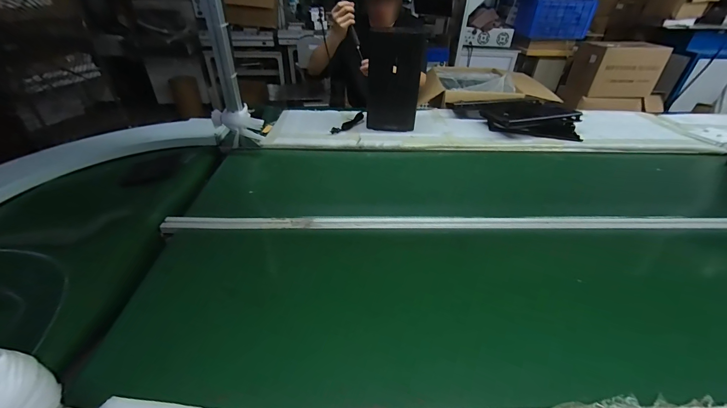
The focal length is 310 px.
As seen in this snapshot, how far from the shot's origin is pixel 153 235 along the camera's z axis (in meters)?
0.744

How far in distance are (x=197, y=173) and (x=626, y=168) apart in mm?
1473

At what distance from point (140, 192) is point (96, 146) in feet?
1.426

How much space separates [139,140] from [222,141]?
0.298 m

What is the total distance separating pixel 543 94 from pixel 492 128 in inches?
21.31

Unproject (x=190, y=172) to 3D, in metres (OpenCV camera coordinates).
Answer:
(-0.551, -0.099, 0.998)

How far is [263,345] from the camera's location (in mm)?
706

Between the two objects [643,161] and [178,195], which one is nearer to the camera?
[178,195]

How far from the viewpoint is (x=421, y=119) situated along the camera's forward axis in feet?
4.411

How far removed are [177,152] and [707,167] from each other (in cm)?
190.3

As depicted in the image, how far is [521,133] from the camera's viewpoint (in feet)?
4.261

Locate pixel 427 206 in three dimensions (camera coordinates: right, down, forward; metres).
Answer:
(0.190, 0.006, 0.937)

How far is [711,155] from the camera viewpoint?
1.196 metres

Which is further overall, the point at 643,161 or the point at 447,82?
the point at 447,82

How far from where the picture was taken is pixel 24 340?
1.717 feet

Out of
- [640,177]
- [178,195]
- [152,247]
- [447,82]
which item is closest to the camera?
[152,247]

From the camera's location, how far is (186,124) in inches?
47.95

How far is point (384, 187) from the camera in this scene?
100.8cm

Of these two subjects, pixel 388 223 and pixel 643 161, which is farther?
pixel 643 161

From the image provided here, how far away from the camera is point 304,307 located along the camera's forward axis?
2.486 ft

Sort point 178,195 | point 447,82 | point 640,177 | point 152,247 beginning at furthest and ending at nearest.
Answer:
point 447,82
point 640,177
point 178,195
point 152,247

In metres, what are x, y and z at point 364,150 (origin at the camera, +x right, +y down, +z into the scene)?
(0.004, -0.193, 1.118)

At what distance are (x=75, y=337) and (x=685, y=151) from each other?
1.908 meters
